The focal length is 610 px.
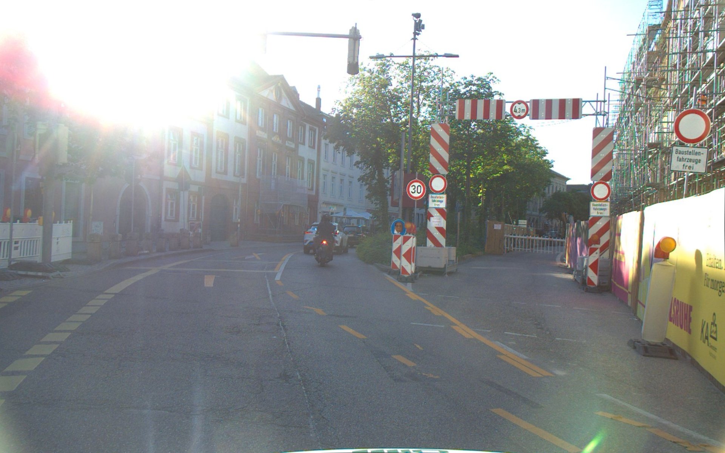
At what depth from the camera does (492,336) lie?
8228 millimetres

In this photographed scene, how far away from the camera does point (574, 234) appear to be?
27678 millimetres

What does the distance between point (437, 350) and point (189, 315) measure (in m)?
3.89

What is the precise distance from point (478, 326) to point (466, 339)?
1.05 m

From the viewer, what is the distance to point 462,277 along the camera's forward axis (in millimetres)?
17667

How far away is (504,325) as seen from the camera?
30.1 feet

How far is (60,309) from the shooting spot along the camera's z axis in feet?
29.7

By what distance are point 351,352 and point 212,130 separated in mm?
37453

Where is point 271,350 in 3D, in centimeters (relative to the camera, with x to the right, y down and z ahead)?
(-108, 136, 679)

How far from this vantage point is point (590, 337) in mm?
8573

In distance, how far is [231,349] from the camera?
682 cm

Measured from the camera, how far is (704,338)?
24.2 feet

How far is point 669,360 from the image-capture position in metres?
7.33

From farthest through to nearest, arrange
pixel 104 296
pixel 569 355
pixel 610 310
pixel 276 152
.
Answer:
pixel 276 152, pixel 610 310, pixel 104 296, pixel 569 355

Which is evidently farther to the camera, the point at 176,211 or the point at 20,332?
the point at 176,211

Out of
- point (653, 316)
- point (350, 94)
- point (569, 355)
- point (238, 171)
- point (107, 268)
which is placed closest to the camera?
point (569, 355)

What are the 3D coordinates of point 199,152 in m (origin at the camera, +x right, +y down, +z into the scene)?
(-11.35, -4.48, 40.87)

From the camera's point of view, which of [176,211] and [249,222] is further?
[249,222]

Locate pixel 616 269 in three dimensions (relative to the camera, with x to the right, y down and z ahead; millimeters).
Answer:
(6957, 1248, 17082)

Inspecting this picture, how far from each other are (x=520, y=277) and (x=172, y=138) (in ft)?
87.3

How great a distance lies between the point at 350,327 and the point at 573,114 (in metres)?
13.2

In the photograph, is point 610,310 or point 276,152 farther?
point 276,152

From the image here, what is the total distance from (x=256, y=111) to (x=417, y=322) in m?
40.8
